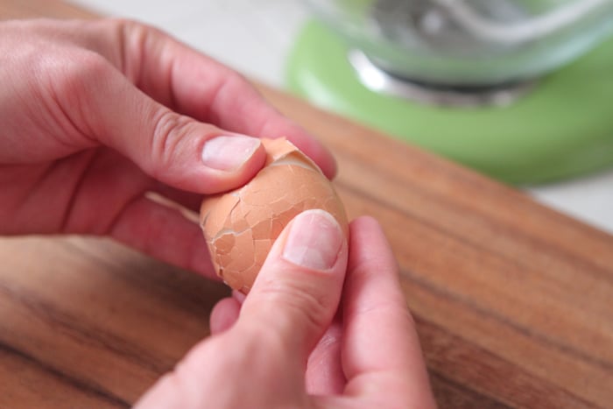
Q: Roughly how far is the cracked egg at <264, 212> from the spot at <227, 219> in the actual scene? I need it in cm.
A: ~1.2 cm
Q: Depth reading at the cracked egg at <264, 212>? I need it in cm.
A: ~31.3 cm
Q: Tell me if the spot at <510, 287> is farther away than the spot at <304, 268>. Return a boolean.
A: True
